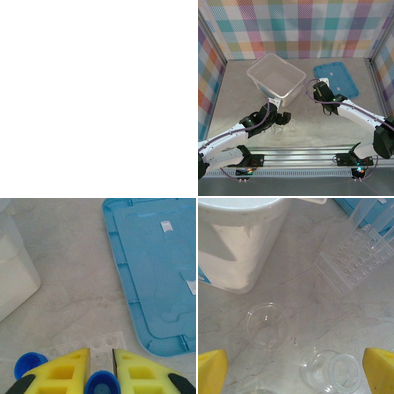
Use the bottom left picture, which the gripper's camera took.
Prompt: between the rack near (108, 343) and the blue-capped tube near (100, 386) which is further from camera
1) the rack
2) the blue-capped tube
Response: 1)

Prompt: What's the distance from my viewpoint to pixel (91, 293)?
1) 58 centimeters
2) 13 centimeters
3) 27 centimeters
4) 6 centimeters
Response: 3)

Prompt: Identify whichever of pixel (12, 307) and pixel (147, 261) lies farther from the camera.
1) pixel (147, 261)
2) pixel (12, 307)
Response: 1)

